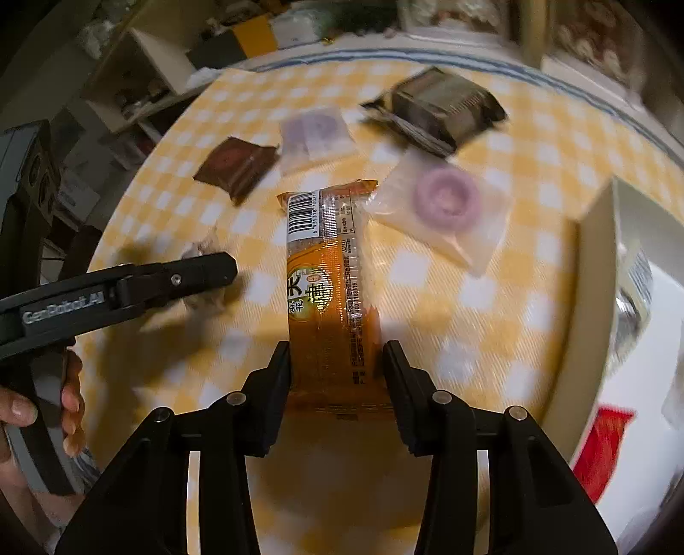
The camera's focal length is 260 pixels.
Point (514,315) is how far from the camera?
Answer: 10.7 cm
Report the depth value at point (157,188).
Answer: 22.0 cm
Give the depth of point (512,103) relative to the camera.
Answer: 13.9 cm
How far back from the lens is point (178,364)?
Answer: 14.9 cm
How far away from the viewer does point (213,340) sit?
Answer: 14.7 cm
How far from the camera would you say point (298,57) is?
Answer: 26.3 cm
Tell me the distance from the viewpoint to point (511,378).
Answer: 9.8 cm
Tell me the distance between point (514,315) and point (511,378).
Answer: 3.1 cm
